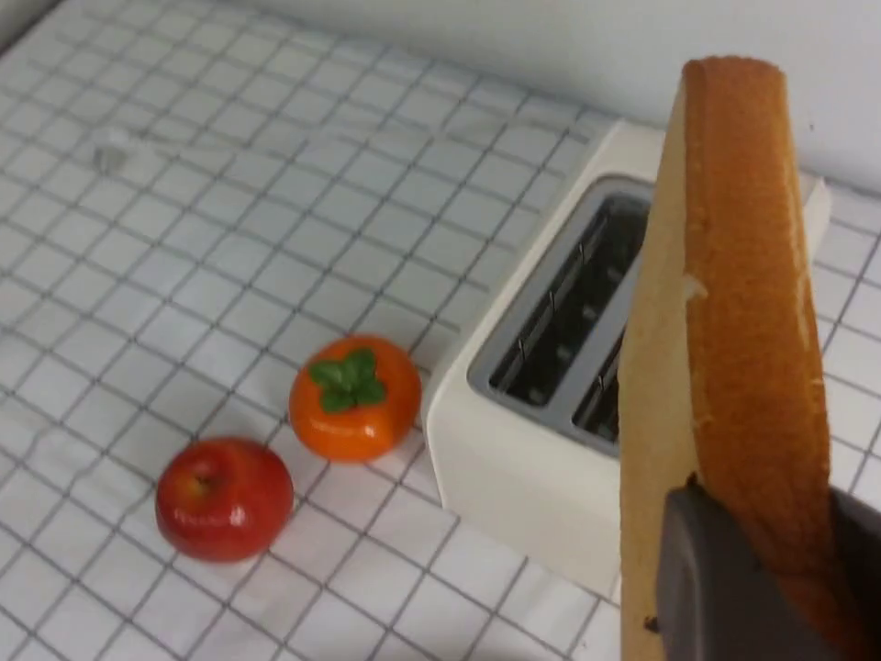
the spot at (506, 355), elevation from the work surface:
6 in
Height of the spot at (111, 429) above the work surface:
0 in
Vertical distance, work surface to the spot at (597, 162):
7 in
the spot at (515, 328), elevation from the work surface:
6 in
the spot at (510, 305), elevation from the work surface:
6 in
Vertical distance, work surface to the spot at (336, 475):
0 in
